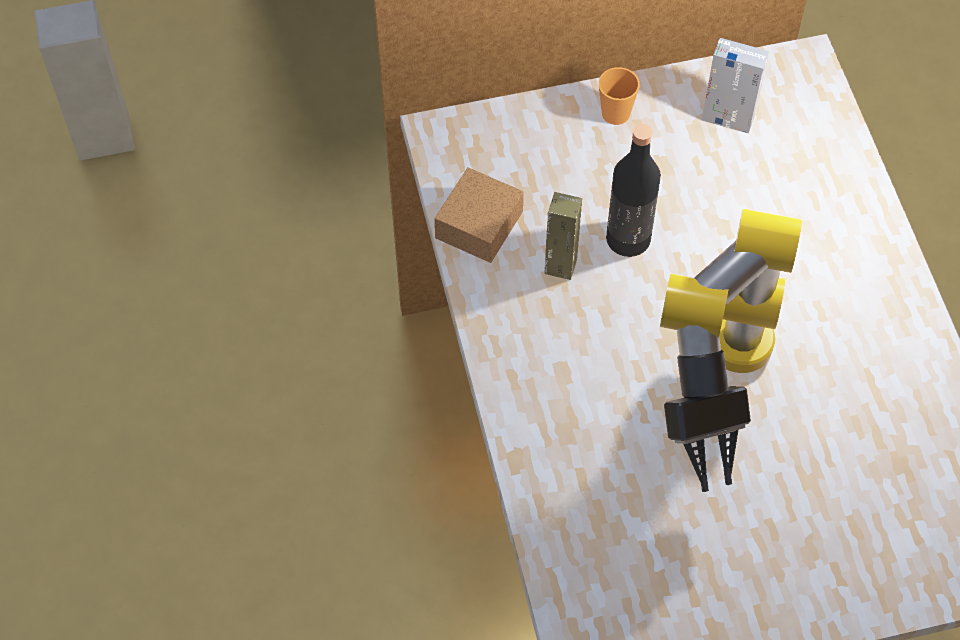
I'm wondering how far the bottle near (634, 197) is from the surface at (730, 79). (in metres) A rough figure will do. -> It comes to 0.3 m.
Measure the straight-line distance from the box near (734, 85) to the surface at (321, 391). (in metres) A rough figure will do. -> It's about 1.3 m.
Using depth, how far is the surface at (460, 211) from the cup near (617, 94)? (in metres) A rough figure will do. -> 0.4 m
